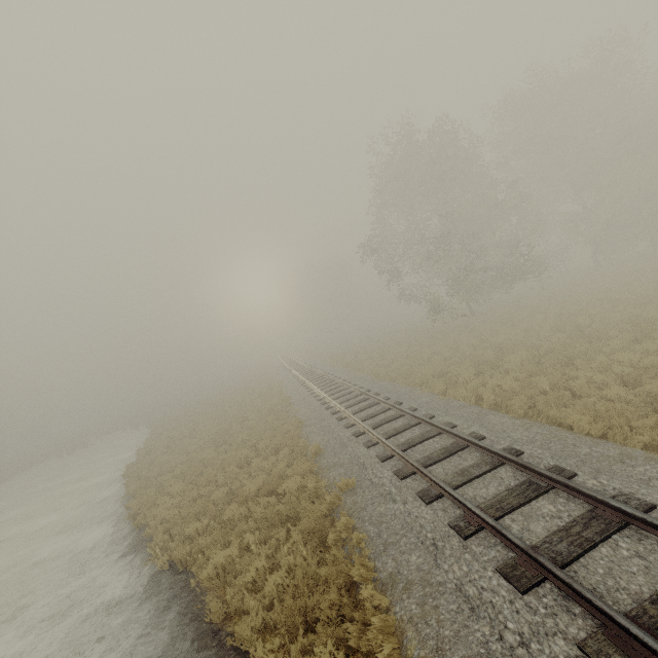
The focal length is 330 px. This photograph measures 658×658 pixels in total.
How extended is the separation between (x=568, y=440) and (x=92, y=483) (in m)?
27.6

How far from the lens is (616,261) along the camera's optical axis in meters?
30.8

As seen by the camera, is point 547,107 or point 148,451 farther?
point 547,107

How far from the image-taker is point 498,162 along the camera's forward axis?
27.0 meters

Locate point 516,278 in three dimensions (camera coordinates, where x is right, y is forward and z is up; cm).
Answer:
(1584, 2777, 429)

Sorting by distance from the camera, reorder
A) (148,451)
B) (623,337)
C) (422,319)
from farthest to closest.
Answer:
(422,319) > (148,451) > (623,337)

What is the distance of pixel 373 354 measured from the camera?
2980cm

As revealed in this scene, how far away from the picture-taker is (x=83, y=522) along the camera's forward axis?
15367 mm

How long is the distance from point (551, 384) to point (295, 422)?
36.6ft

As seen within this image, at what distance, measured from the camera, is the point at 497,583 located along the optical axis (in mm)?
4566

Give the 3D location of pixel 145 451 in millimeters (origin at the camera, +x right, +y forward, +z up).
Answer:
(-12821, 22984, -8583)

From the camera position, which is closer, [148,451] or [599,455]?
[599,455]

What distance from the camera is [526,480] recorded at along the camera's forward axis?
20.6 feet

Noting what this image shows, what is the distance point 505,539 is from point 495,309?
27626mm

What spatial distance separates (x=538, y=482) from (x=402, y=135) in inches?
1009

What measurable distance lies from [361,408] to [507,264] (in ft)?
62.4

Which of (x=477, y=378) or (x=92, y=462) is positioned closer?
(x=477, y=378)

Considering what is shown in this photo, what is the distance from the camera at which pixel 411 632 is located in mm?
4531

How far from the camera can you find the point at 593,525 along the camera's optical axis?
484 cm

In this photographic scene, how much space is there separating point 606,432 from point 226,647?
8.99m

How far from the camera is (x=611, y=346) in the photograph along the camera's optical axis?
11727mm

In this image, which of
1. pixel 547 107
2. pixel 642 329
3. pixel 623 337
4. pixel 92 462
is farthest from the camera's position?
pixel 92 462
